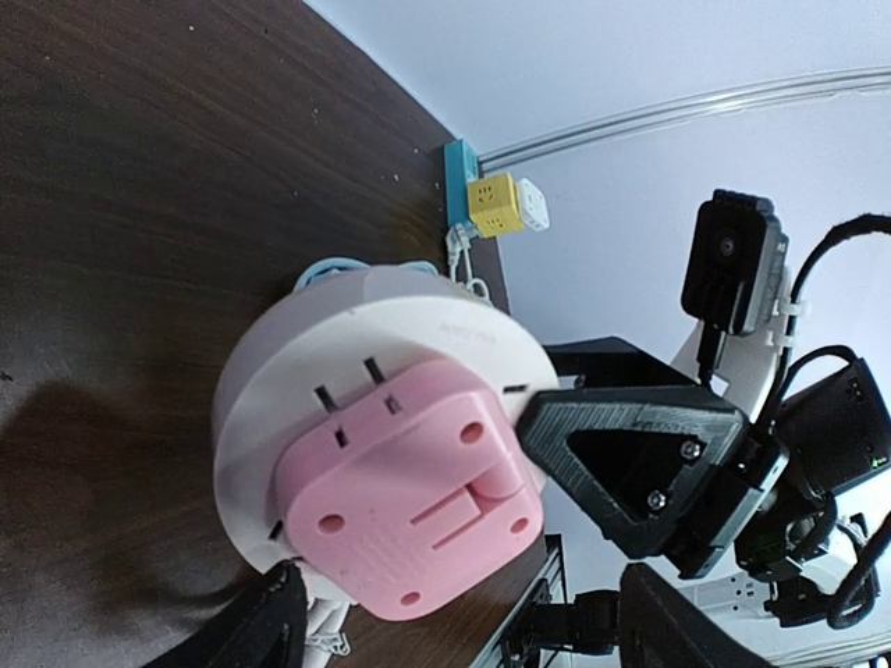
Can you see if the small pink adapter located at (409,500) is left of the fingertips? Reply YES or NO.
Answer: YES
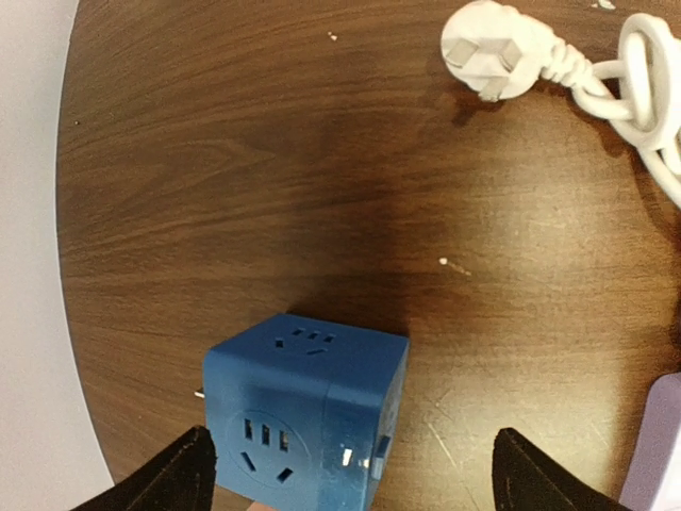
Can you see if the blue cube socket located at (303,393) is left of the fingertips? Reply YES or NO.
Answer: YES
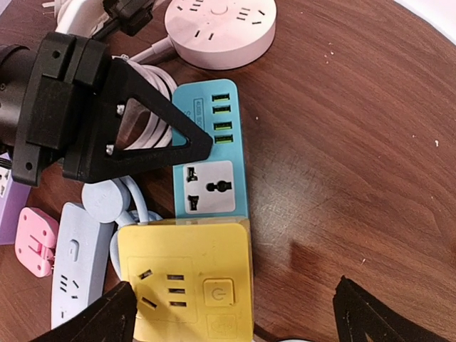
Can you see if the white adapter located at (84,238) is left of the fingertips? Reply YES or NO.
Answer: YES
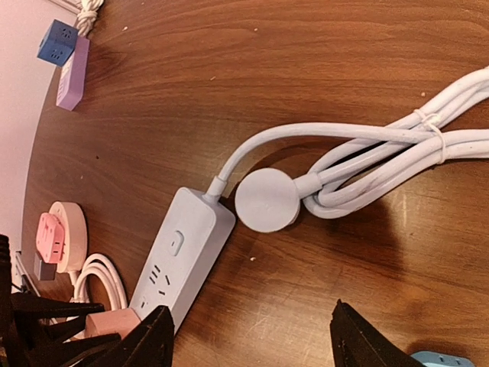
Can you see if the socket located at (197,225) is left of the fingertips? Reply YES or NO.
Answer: YES
